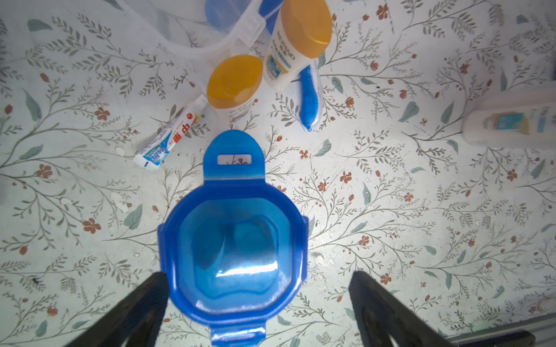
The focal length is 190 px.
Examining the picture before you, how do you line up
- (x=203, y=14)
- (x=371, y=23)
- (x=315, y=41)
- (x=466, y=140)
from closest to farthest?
1. (x=315, y=41)
2. (x=203, y=14)
3. (x=371, y=23)
4. (x=466, y=140)

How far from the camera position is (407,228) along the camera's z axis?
0.29 m

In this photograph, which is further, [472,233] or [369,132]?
[472,233]

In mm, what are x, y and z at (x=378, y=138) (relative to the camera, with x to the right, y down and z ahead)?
(154, -41, 262)

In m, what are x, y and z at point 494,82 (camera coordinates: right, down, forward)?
(0.320, -0.117, 0.270)

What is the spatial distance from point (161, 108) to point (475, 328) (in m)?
0.59

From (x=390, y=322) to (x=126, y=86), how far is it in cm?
28.9

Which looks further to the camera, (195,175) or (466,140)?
(466,140)

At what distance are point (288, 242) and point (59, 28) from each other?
310 millimetres

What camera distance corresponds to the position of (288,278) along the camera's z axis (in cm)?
11.0

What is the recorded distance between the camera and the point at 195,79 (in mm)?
228

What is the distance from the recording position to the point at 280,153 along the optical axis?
0.25 metres

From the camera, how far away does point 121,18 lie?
21.1 centimetres

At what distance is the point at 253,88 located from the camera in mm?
131

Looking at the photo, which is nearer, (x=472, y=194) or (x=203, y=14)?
(x=203, y=14)

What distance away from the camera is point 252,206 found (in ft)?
0.34

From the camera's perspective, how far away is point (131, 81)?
221mm

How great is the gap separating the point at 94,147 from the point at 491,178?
54.4cm

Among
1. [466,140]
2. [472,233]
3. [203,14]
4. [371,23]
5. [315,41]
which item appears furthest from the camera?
[472,233]

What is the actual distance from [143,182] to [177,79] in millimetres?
123

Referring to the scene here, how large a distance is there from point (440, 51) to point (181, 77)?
0.33 metres

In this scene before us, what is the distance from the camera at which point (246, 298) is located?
0.11 m

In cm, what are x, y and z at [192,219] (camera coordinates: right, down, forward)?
(-3.8, 2.3, 10.1)
